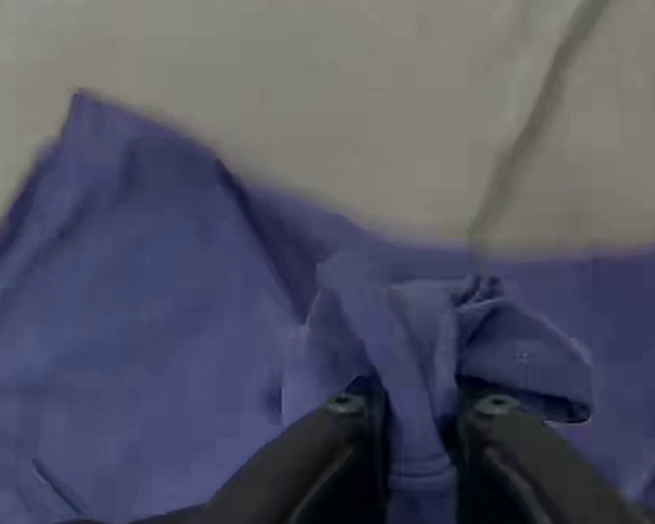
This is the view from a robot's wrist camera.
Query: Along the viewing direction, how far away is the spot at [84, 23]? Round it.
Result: The z-distance from the camera to the spot at [84, 23] is 0.48 m.
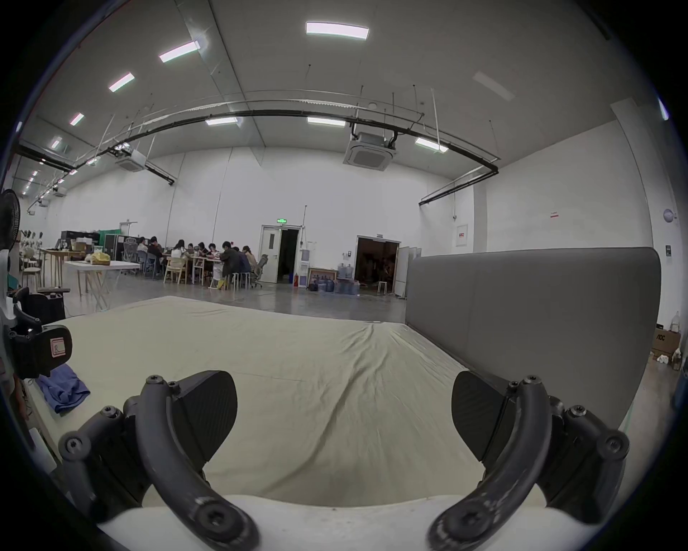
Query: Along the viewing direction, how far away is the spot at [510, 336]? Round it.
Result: The z-distance from the camera to the spot at [510, 336] is 0.53 m.
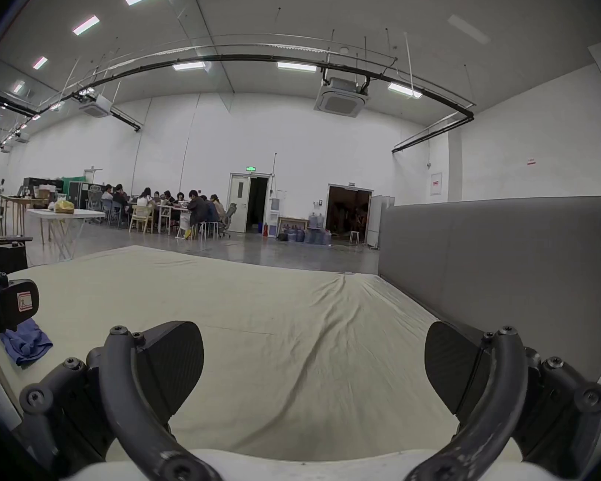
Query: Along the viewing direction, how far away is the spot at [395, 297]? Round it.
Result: The z-distance from the camera to the spot at [395, 297] is 1.01 m.
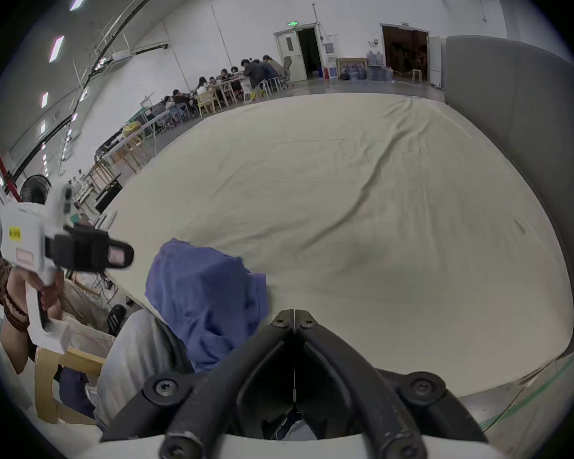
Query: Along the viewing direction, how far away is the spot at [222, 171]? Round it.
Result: The z-distance from the camera to the spot at [222, 171] is 0.56 m.
